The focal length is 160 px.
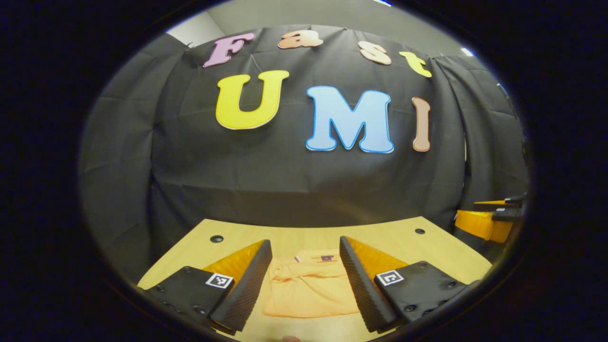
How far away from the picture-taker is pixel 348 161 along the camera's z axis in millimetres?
595

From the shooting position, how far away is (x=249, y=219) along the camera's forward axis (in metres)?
0.63

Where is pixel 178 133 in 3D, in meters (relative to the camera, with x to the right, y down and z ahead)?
(-0.655, -0.242, 0.563)

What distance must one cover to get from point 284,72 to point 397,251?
0.92 metres

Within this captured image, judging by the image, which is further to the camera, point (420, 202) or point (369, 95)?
point (420, 202)

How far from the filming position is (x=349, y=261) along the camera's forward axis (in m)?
0.10

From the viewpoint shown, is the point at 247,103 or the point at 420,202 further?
the point at 420,202

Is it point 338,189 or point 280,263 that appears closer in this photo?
point 280,263

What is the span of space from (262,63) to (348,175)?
695 mm

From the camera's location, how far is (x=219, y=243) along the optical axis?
17.93 inches

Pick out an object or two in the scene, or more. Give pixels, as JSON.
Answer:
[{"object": "wooden table", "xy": [427, 246]}, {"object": "orange shirt", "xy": [308, 289]}]

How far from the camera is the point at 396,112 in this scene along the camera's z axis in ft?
1.83

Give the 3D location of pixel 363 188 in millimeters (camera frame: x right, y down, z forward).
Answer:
(256, 72, 616)

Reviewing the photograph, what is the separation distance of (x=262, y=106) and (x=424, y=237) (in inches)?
37.11

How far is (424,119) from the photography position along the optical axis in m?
0.53

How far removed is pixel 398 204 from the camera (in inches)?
25.00

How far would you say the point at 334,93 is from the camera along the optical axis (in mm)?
531

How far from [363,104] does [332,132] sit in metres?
0.20
